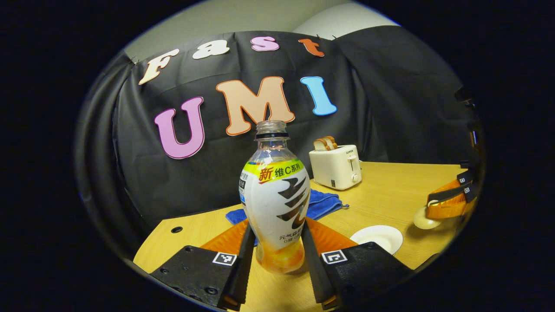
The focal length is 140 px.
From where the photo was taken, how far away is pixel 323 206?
34.6cm

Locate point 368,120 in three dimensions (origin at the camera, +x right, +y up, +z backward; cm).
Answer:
(70.9, 34.1, -86.5)

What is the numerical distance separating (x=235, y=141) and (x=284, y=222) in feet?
1.817

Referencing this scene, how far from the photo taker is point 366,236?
0.178m

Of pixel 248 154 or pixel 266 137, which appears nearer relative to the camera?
pixel 266 137

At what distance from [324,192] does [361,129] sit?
26.23 inches

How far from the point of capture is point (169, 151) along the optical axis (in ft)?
1.624

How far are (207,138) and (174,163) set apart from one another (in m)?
0.211

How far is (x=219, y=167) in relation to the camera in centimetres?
57.7

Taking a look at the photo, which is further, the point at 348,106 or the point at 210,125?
the point at 348,106

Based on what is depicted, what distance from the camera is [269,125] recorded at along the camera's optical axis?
0.101 m

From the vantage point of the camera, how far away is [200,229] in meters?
0.362

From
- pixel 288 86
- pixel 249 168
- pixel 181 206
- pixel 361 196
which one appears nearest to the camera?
pixel 249 168

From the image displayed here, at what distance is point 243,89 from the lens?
22.78 inches

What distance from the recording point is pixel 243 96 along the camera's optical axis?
1.905 feet

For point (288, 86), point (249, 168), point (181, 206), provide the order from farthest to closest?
point (288, 86) > point (181, 206) > point (249, 168)

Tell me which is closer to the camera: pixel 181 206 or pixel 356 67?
pixel 181 206

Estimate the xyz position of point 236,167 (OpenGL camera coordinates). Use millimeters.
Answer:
(-180, -45, -601)

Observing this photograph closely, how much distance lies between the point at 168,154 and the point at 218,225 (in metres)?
0.422

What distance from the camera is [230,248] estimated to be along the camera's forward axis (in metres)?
0.075

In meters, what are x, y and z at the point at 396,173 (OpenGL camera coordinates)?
(0.520, -0.070, -0.438)

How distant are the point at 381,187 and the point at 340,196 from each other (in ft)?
0.521

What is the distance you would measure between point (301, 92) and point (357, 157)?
0.526 meters
